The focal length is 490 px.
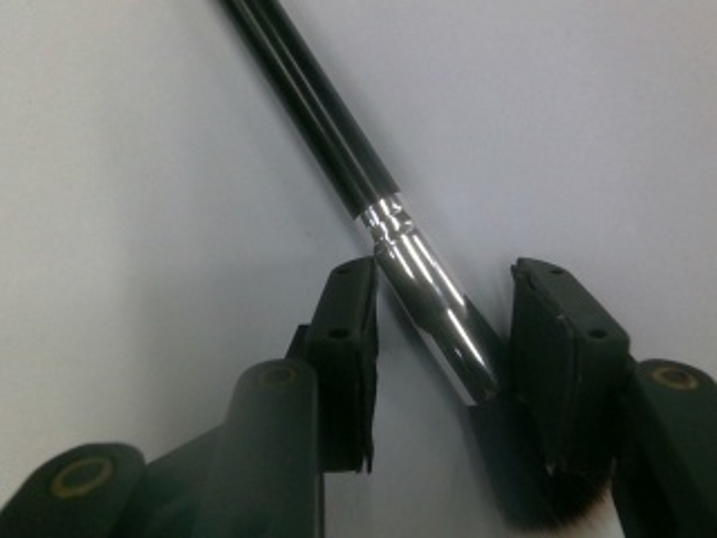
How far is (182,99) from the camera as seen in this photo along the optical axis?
12.0 cm

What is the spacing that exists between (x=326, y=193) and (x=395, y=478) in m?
0.067

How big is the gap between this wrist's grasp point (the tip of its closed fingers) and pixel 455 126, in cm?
4.0

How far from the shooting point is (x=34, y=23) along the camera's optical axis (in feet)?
0.408

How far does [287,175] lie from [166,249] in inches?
1.31

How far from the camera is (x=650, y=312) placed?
0.106m

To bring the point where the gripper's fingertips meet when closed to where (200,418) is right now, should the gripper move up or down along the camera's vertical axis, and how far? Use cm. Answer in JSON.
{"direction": "down", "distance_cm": 2.8}

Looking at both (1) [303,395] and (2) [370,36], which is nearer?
(1) [303,395]

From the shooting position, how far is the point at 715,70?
10.7 cm

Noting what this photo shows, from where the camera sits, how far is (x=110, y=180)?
0.121 metres

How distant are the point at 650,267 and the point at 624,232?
1.0 centimetres

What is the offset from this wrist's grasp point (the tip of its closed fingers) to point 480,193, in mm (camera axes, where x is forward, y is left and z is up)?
(0, -9, 24)

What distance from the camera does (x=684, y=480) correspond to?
0.156 feet

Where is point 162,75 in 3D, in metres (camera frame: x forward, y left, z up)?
(0.120, 0.047, 0.046)

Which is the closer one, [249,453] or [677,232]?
[249,453]

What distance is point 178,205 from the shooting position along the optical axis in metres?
0.119

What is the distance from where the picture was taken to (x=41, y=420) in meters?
0.120

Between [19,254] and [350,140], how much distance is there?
0.282ft

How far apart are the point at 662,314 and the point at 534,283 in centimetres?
4.7

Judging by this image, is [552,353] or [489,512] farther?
[489,512]

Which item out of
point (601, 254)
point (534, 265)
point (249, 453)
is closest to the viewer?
point (249, 453)

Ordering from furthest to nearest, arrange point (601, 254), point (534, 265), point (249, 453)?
1. point (601, 254)
2. point (534, 265)
3. point (249, 453)

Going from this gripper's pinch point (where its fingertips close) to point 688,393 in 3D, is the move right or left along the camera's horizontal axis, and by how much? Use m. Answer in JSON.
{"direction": "right", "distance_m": 0.023}

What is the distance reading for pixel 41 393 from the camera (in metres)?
0.120

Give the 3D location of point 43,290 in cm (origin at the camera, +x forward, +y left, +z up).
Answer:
(12.1, 7.4, -0.5)

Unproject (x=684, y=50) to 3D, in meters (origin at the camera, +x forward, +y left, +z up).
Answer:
(0.108, -0.077, 0.052)

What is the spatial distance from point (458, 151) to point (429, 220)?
18 mm
